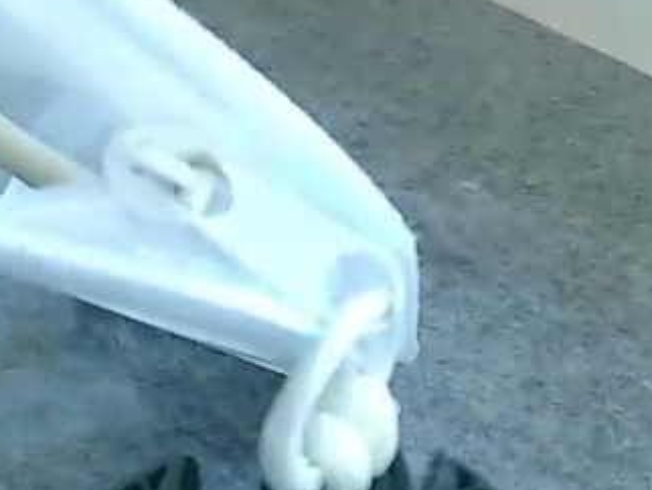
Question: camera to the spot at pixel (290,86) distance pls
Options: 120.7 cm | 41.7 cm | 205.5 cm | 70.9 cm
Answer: 41.7 cm

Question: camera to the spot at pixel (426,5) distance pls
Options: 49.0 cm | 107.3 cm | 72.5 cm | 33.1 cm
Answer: 49.0 cm

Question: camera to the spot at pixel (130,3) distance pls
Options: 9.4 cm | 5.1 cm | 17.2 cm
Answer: 9.4 cm

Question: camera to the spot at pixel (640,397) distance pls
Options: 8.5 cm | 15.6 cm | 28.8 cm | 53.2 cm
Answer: 28.8 cm

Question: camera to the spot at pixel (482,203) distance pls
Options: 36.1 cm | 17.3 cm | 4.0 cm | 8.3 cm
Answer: 36.1 cm

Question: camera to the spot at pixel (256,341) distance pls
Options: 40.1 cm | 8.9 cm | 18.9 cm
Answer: 8.9 cm

